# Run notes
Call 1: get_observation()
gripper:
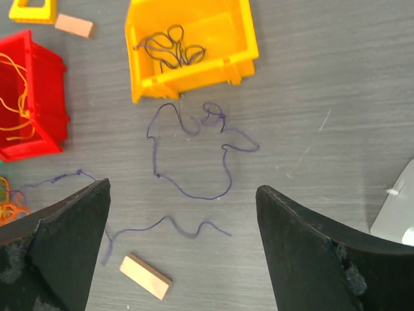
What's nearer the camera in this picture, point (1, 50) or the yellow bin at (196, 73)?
the yellow bin at (196, 73)
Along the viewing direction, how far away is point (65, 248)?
0.093 metres
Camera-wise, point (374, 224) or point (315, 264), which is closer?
point (315, 264)
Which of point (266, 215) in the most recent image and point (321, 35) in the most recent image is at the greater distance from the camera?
point (321, 35) in the most recent image
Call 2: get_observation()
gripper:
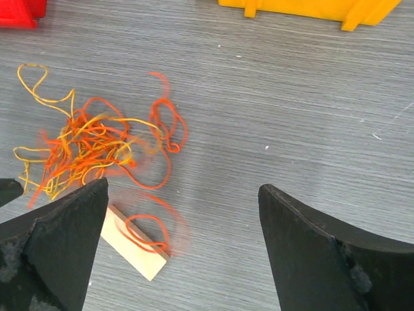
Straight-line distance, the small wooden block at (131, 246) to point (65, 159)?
0.110 metres
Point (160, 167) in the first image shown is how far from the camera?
0.409 metres
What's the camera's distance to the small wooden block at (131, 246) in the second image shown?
0.249 metres
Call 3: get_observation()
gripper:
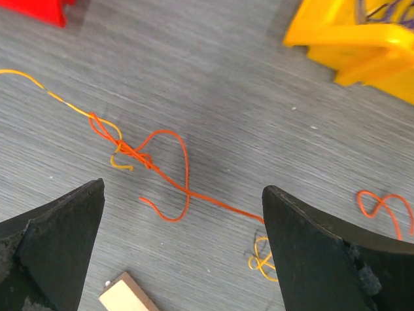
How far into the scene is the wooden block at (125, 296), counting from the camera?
0.208 metres
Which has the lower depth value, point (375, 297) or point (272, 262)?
point (375, 297)
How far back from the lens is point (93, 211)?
0.130 metres
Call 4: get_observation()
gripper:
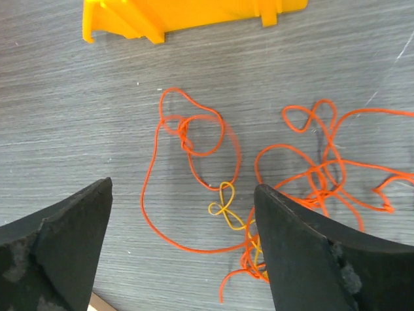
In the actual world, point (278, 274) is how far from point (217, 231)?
0.108 metres
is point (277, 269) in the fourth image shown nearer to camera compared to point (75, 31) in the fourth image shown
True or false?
true
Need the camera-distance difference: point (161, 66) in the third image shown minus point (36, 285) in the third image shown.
0.139 metres
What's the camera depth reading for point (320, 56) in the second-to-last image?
0.211 metres
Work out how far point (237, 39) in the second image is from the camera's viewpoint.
0.275 metres
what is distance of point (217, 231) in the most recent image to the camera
0.219 metres
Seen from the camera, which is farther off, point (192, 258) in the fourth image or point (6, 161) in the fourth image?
point (6, 161) in the fourth image
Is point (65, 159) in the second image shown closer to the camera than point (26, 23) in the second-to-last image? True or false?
false
